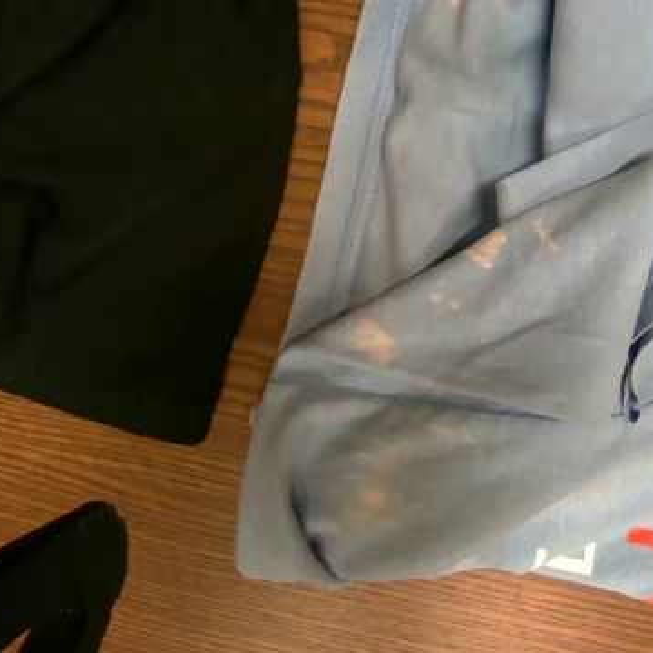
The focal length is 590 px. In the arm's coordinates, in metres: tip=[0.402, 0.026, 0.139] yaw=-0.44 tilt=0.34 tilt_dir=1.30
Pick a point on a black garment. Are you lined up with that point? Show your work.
Black garment: pixel (58, 133)
Where the gripper would land: (428, 378)
Error right in the picture ≈ -0.145 m
Error up in the picture ≈ 0.092 m
Picture right, in the arm's axes = (cos(yaw), sin(yaw)) = (cos(-0.44), sin(-0.44)) = (0.905, -0.426)
Picture up, in the arm's axes = (-sin(yaw), cos(yaw)) = (0.426, 0.905)
Move = error right × picture right + error up × picture up = -0.145 × (0.905, -0.426) + 0.092 × (0.426, 0.905) = (-0.092, 0.145) m
New position = tip + move = (0.402, 0.026) + (-0.092, 0.145) = (0.310, 0.171) m
Distance to move = √((-0.092)² + 0.145²) = 0.172 m
Lined up (within 0.02 m)? 0.172 ≥ 0.02, so no
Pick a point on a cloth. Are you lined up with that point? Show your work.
Cloth: pixel (635, 327)
Where the gripper would land: (428, 378)
Error right in the picture ≈ 0.077 m
Error up in the picture ≈ 0.020 m
Picture right, in the arm's axes = (cos(yaw), sin(yaw)) = (cos(-0.44), sin(-0.44)) = (0.905, -0.426)
Picture up, in the arm's axes = (-sin(yaw), cos(yaw)) = (0.426, 0.905)
Move = error right × picture right + error up × picture up = 0.077 × (0.905, -0.426) + 0.020 × (0.426, 0.905) = (0.078, -0.015) m
New position = tip + move = (0.402, 0.026) + (0.078, -0.015) = (0.480, 0.011) m
Distance to move = √(0.078² + (-0.015)²) = 0.079 m
Lined up (within 0.02 m)? 0.079 ≥ 0.02, so no
